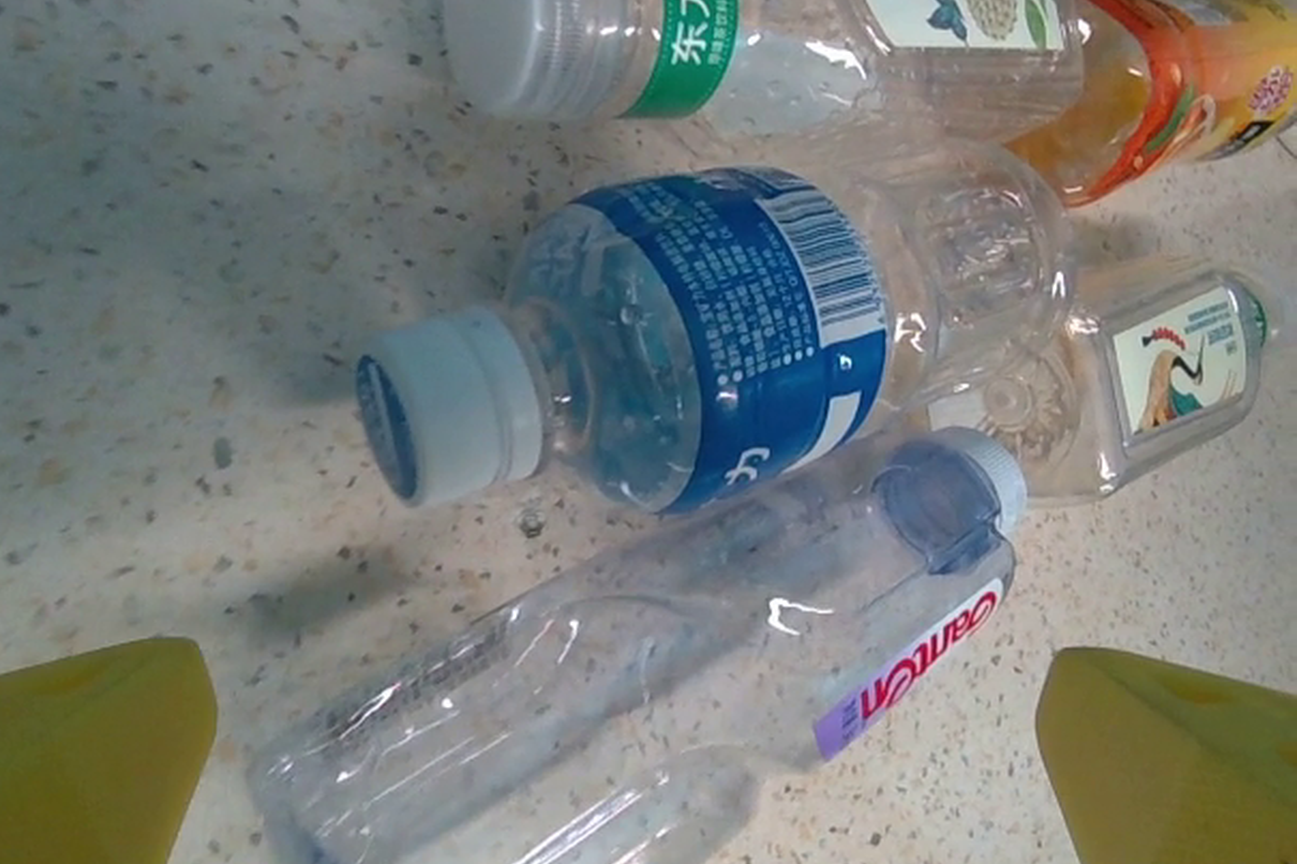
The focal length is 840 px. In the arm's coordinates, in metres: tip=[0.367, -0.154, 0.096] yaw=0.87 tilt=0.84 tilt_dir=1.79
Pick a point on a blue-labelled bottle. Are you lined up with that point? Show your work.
Blue-labelled bottle: at (704, 329)
Spot straight below the gripper: (385, 615)
Offset right in the picture: about 0.028 m
Offset up in the picture: about 0.049 m
Picture right, in the arm's axes = (cos(yaw), sin(yaw)) = (cos(0.87), sin(0.87)) = (0.645, 0.764)
Picture up, in the arm's axes = (-sin(yaw), cos(yaw)) = (-0.764, 0.645)
Move = offset right * picture right + offset up * picture up = 0.028 * (0.645, 0.764) + 0.049 * (-0.764, 0.645) = (-0.019, 0.053) m
Target = tip + move = (0.367, -0.154) + (-0.019, 0.053) = (0.348, -0.101) m
Length of the move = sqrt((-0.019)^2 + 0.053^2) = 0.056 m
Lined up (within 0.02 m)? 0.056 >= 0.02, so no
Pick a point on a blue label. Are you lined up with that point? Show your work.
Blue label: at (766, 269)
Spot straight below the gripper: (385, 615)
Offset right in the picture: about 0.041 m
Offset up in the picture: about 0.060 m
Picture right, in the arm's axes = (cos(yaw), sin(yaw)) = (cos(0.87), sin(0.87)) = (0.645, 0.764)
Picture up, in the arm's axes = (-sin(yaw), cos(yaw)) = (-0.764, 0.645)
Move = offset right * picture right + offset up * picture up = 0.041 * (0.645, 0.764) + 0.060 * (-0.764, 0.645) = (-0.019, 0.070) m
Target = tip + move = (0.367, -0.154) + (-0.019, 0.070) = (0.348, -0.084) m
Length of the move = sqrt((-0.019)^2 + 0.070^2) = 0.073 m
Lined up (within 0.02 m)? 0.073 >= 0.02, so no
